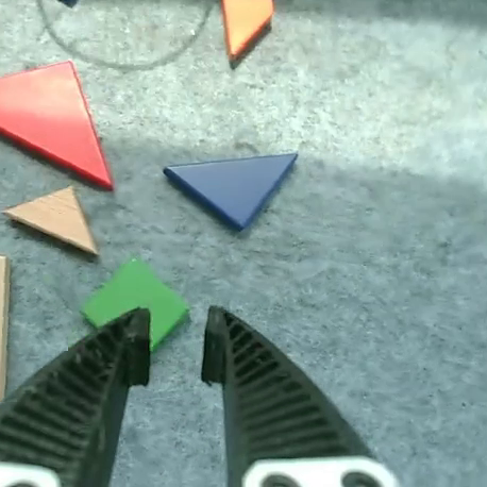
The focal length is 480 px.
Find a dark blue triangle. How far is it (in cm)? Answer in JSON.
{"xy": [235, 188], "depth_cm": 23.1}
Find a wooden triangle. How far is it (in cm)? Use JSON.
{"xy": [55, 215], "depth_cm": 22.3}
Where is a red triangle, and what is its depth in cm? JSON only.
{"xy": [36, 106], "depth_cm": 23.5}
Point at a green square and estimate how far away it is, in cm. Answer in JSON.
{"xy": [133, 287], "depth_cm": 21.8}
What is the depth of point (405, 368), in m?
0.23
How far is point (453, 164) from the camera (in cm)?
25.1
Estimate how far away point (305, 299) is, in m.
0.23
